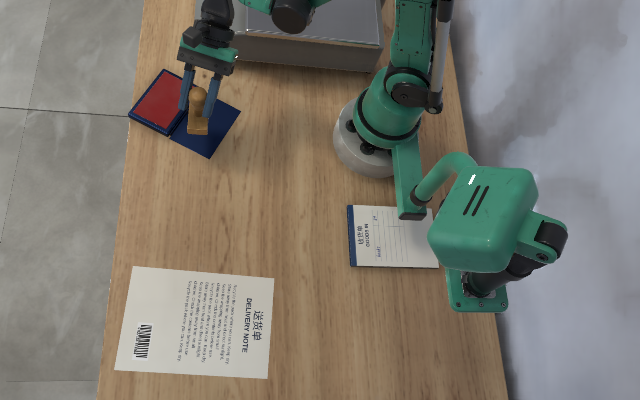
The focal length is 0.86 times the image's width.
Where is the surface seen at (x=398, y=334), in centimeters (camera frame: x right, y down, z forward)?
(12.1, 20.8, 85.0)

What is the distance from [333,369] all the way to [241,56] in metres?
0.550

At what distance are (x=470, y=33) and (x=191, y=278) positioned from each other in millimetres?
697

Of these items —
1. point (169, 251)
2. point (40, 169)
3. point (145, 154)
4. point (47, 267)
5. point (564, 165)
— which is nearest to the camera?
point (564, 165)

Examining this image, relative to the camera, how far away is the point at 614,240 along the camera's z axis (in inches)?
26.00

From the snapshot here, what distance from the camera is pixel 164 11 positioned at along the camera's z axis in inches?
39.69

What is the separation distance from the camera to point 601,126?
692 millimetres

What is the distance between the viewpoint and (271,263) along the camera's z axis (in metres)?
0.856

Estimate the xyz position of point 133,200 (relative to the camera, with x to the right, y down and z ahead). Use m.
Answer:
(-0.289, 0.001, 0.853)

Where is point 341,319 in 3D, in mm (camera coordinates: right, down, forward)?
(33, 183, 842)

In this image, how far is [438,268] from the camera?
2.982 ft

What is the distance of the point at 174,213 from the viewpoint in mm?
857

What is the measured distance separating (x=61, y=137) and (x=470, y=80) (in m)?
1.243

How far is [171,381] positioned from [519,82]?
69.6cm

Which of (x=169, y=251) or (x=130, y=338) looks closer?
(x=130, y=338)

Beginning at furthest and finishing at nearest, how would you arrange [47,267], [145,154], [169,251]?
1. [47,267]
2. [145,154]
3. [169,251]

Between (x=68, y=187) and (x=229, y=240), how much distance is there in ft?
3.195

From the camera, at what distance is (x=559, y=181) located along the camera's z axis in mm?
770

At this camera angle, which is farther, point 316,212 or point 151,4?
point 151,4

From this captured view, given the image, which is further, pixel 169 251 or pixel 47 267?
pixel 47 267

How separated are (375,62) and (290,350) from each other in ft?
1.730

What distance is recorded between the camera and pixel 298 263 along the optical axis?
0.865 meters

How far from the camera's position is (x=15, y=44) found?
177.4cm
